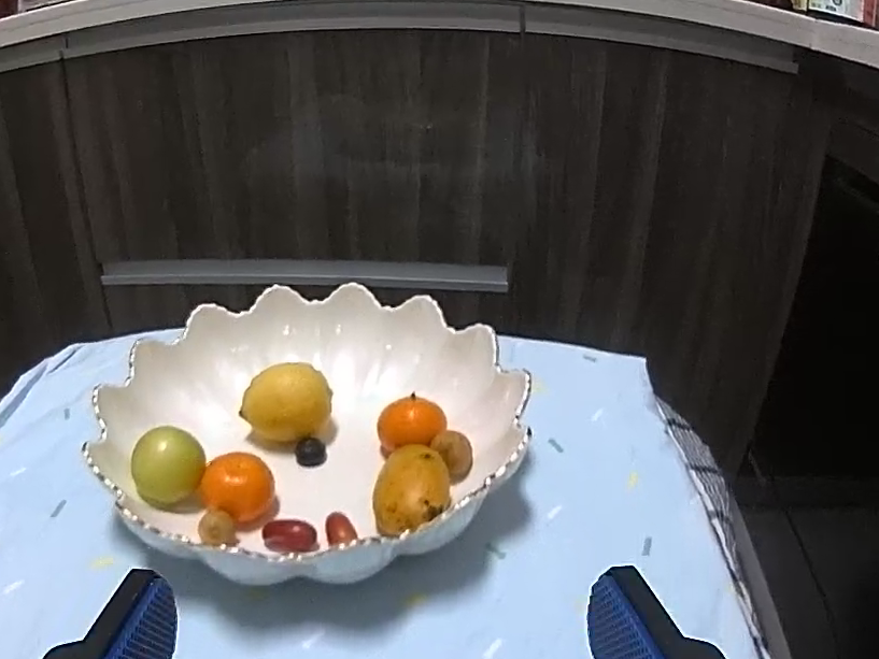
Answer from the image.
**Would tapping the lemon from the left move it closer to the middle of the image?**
yes

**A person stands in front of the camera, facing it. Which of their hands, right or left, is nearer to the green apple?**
right

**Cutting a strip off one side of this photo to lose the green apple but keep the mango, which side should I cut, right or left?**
left

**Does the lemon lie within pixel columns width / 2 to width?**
no

